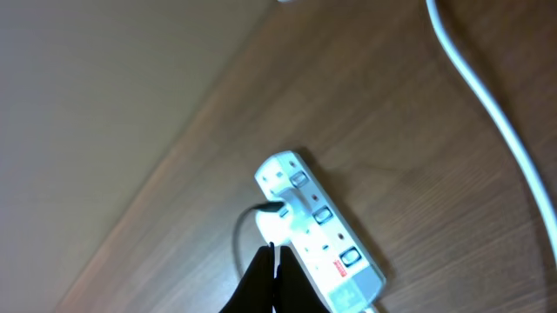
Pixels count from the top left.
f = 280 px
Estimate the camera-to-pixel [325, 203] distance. approx. 333 mm
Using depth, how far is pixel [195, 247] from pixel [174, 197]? approx. 109 mm
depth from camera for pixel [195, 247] approx. 479 mm
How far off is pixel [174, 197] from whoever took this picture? approx. 534 mm
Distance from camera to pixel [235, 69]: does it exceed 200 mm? yes
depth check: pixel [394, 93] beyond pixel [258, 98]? no
